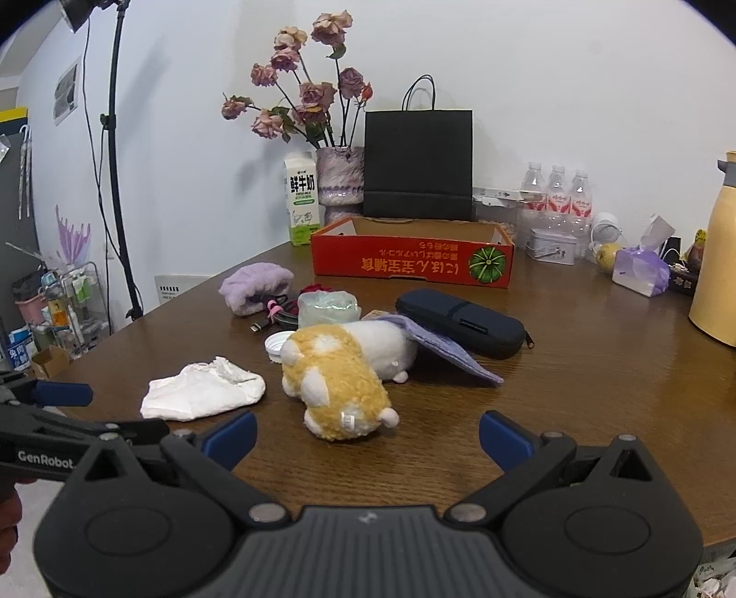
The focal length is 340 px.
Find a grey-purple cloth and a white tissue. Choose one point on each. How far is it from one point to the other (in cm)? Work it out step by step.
Grey-purple cloth: pixel (445, 347), depth ~ 25.8 cm
White tissue: pixel (218, 387), depth ~ 27.8 cm
Gap across the image ~ 19.4 cm
Depth gap = 27.8 - 25.8 = 2.0 cm
Total distance = sqrt(gap across the image**2 + depth gap**2) = sqrt(19.4**2 + 2.0**2) = 19.5 cm
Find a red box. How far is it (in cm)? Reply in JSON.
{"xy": [453, 252], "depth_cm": 50.9}
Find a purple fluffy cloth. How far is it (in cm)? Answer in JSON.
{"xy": [254, 281], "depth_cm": 41.9}
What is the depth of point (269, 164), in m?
0.93
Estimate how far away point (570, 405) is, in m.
0.26
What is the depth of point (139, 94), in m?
0.91
